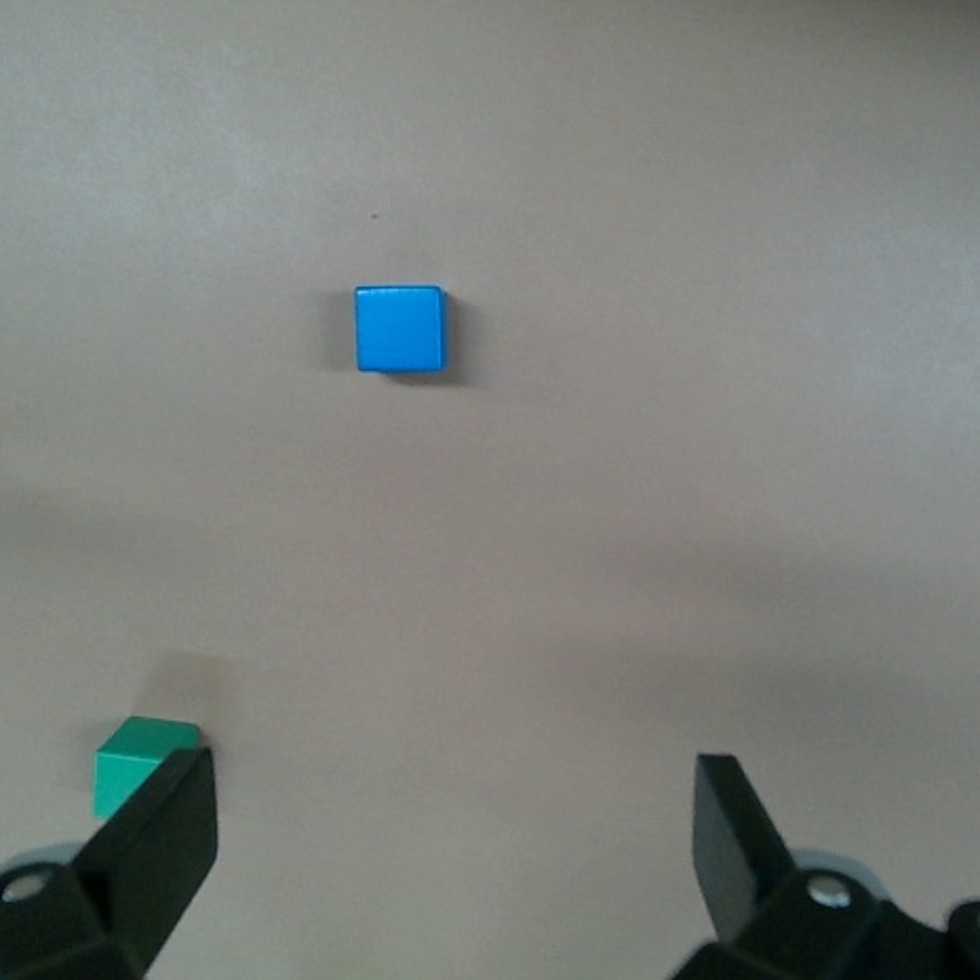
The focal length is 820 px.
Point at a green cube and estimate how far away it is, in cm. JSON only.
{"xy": [135, 749], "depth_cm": 54.1}
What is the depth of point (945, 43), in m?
0.498
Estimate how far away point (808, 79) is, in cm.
50.0
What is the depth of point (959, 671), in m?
0.575
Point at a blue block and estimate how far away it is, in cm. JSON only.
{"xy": [401, 321], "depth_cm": 47.4}
